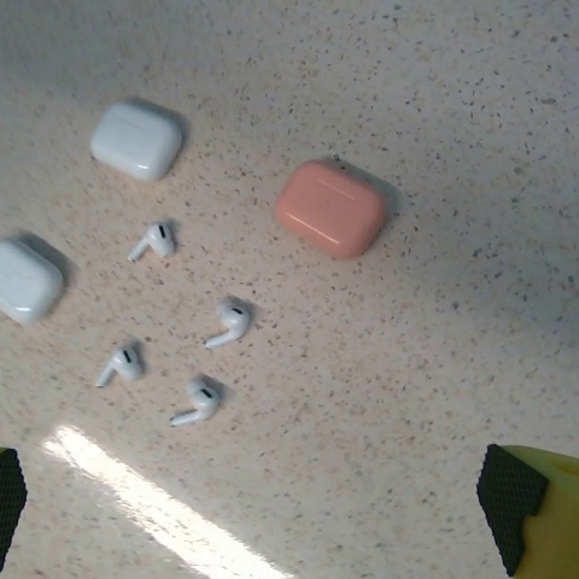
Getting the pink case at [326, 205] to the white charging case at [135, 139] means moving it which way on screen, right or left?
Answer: left
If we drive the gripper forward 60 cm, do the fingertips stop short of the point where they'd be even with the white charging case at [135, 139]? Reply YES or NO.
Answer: NO
